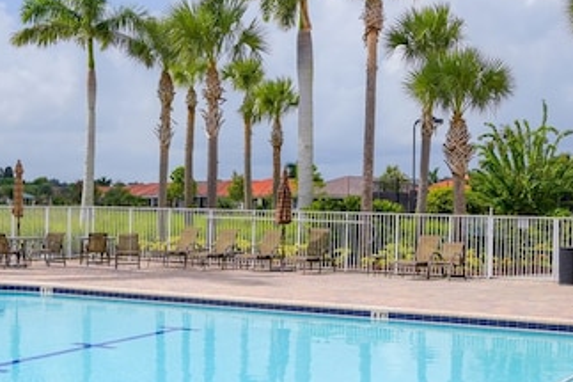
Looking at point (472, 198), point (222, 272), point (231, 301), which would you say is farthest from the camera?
point (472, 198)

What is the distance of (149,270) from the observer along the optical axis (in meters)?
20.0

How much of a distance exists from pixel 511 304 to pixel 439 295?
1469mm

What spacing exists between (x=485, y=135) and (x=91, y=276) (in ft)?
59.7

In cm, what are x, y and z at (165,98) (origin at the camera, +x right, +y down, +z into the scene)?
(-426, -326, 3234)

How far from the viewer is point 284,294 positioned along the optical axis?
1554cm

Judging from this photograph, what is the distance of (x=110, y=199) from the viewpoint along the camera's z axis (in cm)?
6687

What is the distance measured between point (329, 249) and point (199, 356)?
1014cm

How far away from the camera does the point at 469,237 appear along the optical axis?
19.9 m

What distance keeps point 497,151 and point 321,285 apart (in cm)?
1663

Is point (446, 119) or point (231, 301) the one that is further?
point (446, 119)

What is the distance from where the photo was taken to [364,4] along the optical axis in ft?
80.0

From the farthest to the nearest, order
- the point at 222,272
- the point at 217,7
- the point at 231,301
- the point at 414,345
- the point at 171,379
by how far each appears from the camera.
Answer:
the point at 217,7, the point at 222,272, the point at 231,301, the point at 414,345, the point at 171,379

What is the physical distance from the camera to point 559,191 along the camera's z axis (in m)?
31.5

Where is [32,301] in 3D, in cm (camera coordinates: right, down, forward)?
(-440, 191, 1581)

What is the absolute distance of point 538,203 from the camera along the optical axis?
103ft

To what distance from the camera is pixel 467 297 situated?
50.6ft

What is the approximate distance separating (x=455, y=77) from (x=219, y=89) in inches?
340

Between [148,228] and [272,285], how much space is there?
7.29 metres

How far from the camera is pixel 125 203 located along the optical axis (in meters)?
64.2

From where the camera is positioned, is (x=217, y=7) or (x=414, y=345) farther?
(x=217, y=7)

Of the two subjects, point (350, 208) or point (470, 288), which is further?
point (350, 208)

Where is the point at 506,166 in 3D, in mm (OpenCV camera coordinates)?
(7560, -859, 32088)
